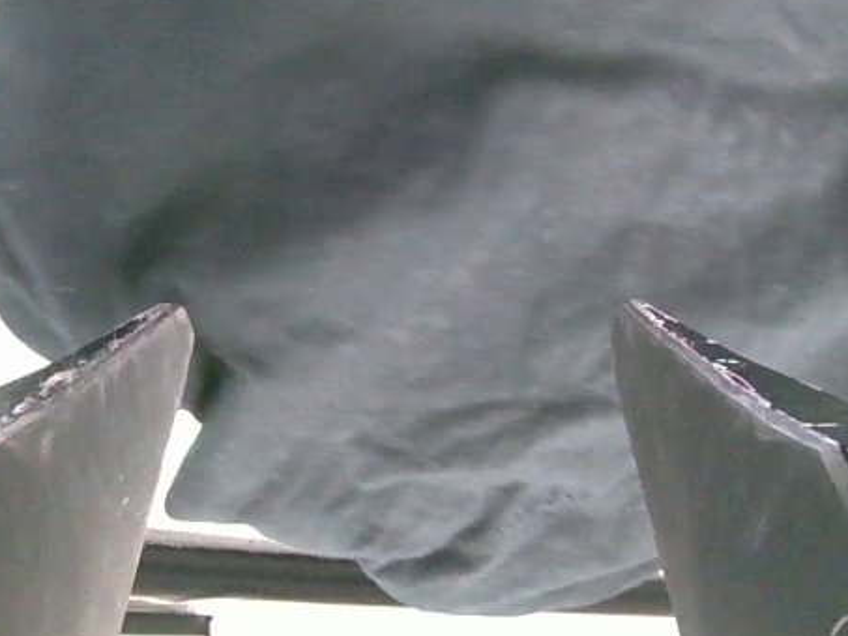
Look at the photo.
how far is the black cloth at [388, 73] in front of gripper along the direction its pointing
46 millimeters
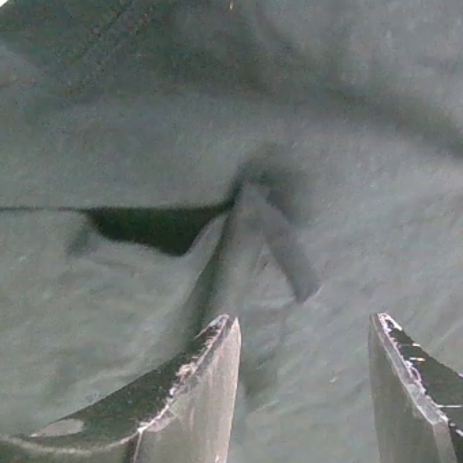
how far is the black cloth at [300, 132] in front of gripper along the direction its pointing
66 millimeters
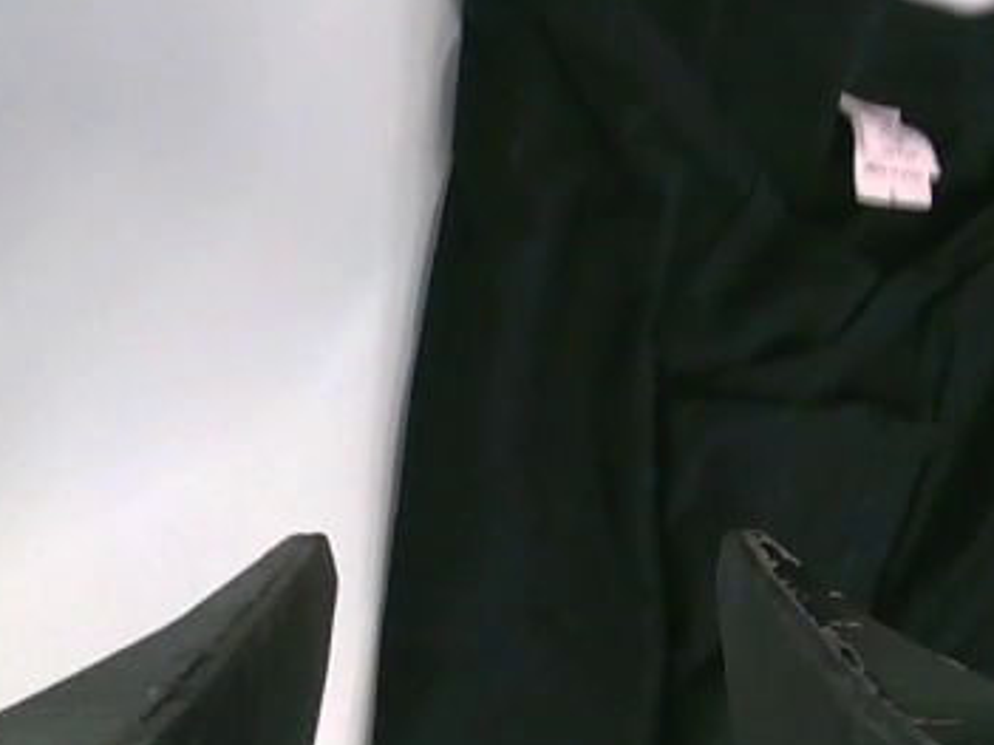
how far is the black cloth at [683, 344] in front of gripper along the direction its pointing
103 millimeters
